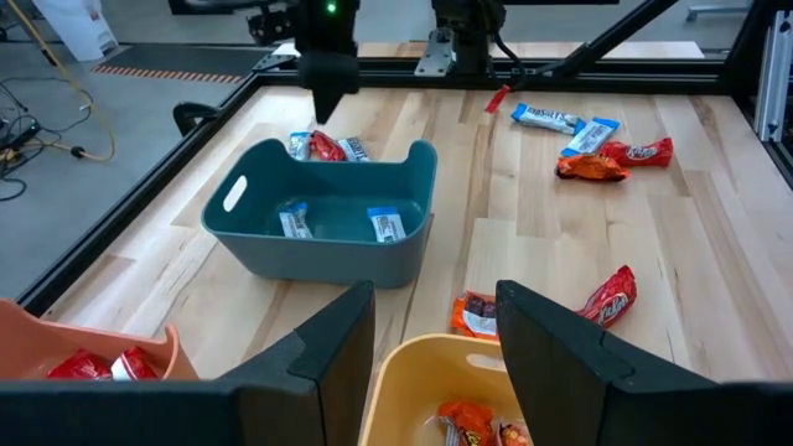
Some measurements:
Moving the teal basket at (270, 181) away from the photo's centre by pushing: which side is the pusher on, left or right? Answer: right
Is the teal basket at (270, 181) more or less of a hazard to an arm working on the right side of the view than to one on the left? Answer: less
